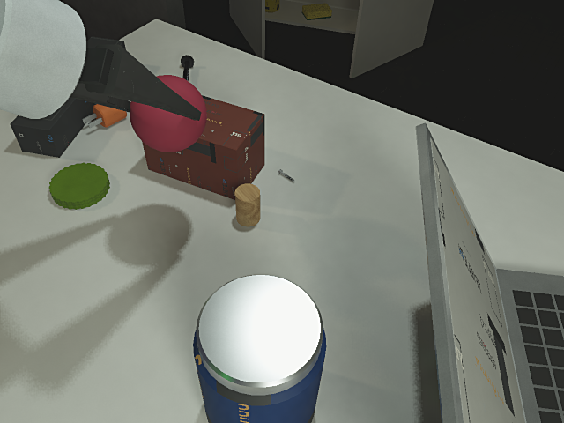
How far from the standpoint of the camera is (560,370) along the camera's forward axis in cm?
42.8

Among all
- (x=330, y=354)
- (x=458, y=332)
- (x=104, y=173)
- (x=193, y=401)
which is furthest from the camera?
(x=104, y=173)

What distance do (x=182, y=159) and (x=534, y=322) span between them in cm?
37.9

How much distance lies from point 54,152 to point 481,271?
480 mm

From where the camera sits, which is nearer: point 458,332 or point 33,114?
point 458,332

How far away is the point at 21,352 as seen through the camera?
44.0cm

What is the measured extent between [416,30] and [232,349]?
6.546 ft

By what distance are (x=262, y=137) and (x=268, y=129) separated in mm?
89

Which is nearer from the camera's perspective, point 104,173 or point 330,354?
point 330,354

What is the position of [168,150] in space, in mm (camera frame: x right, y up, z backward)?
(-98, 53, -447)

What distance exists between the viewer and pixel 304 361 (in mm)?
310

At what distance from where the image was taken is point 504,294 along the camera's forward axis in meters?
0.479

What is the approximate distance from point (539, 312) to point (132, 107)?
0.402 metres

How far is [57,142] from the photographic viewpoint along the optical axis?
59.7 cm

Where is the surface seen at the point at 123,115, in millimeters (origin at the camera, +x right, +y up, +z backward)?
(-200, 121, -651)

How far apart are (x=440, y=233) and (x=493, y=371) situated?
102 millimetres

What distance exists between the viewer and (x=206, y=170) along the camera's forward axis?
55.3 centimetres

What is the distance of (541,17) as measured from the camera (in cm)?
235.5

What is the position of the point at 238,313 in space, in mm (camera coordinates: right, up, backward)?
(-28, -65, -331)

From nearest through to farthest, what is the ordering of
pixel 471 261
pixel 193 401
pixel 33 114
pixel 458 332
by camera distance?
1. pixel 458 332
2. pixel 33 114
3. pixel 471 261
4. pixel 193 401

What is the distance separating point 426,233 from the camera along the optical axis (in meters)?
0.317

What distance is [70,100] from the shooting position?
614mm
